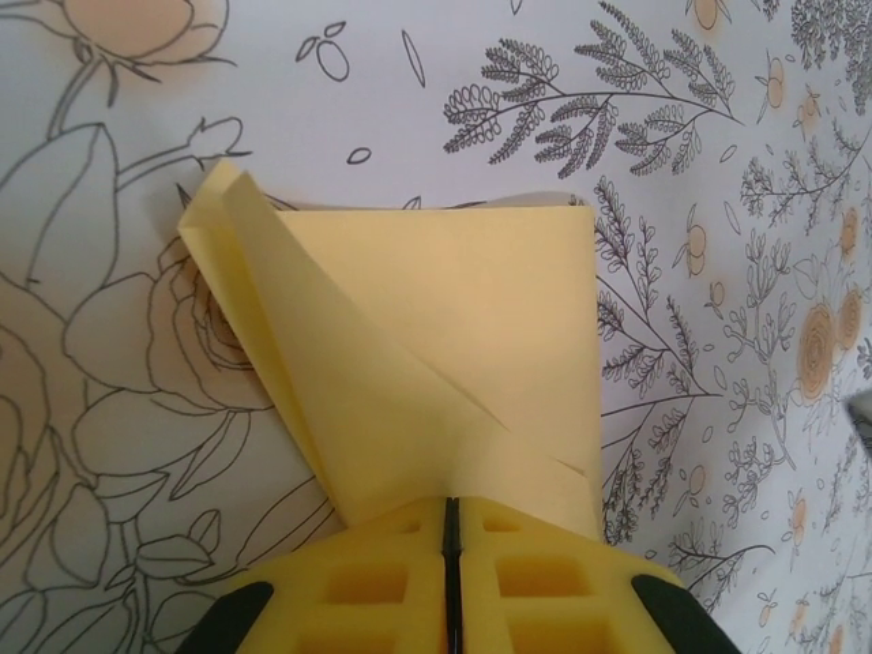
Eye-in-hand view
Operator: Quick one: depth of the sheet at column 450, row 341?
(1) 9.2 cm
(2) 19.3 cm
Robot: (1)
Operator: Measure how far the sheet at column 450, row 341 sits above or below the gripper's centerline in the wrist view.
(1) 3.0 cm up
(2) 3.0 cm down
Robot: (1)
